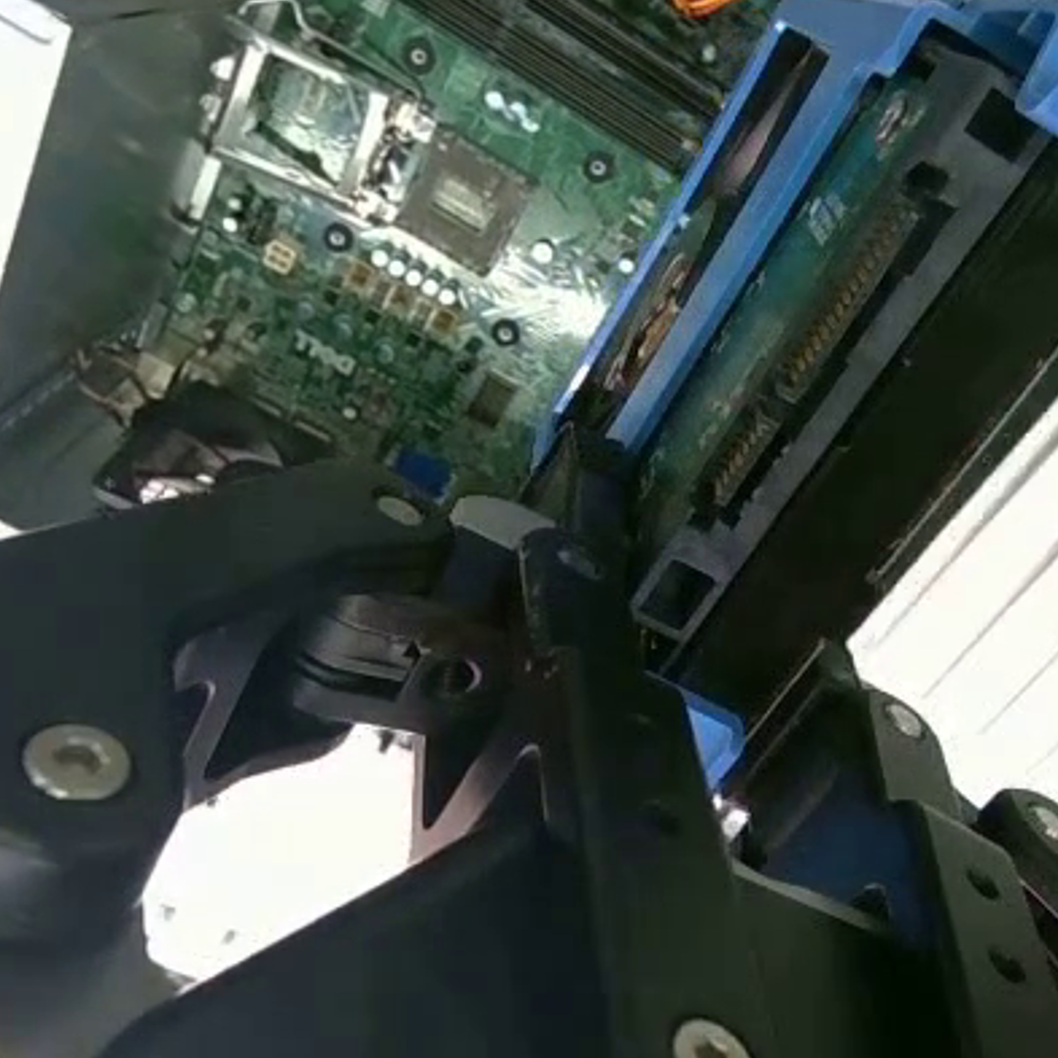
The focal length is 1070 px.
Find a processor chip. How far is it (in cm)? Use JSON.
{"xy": [464, 203], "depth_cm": 40.8}
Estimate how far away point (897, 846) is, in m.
0.10
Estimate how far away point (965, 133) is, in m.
0.10
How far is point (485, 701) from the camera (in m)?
0.11
